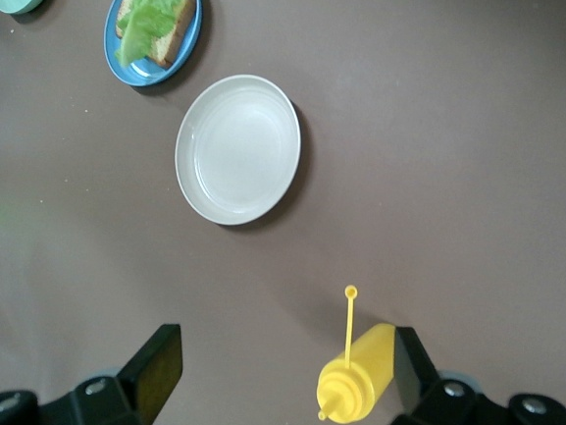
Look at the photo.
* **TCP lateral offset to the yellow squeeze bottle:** right: 1.6 inches
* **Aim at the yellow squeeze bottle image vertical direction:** down
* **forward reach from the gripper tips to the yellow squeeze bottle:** 4.5 inches
